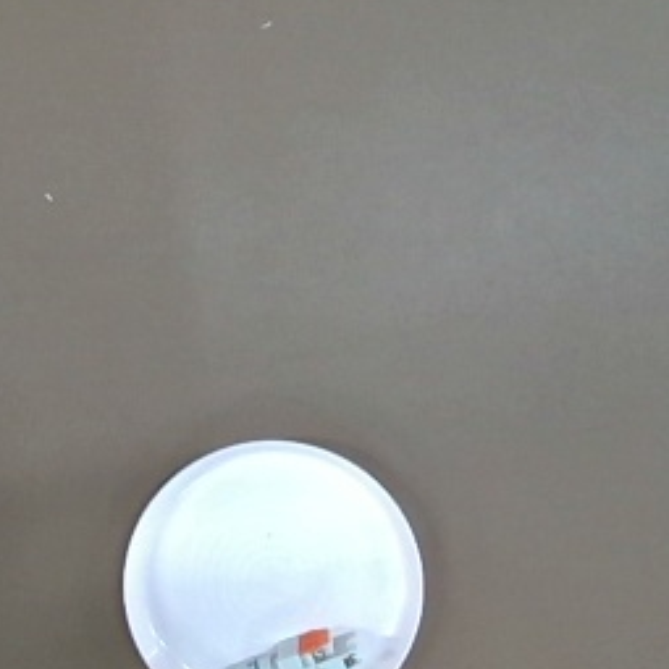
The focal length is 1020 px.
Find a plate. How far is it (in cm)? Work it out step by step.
Pixel: (271, 539)
Edges: (124, 587), (423, 587)
Span in the image = 423 - 124 = 299 px
True span ≈ 18.5 cm
Distance from the camera = focal length × true span / span in the image = 1020 × 18.5 / 299 = 63.1 cm
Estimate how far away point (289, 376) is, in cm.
62.9
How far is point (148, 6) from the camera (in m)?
0.610
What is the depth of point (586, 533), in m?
0.631
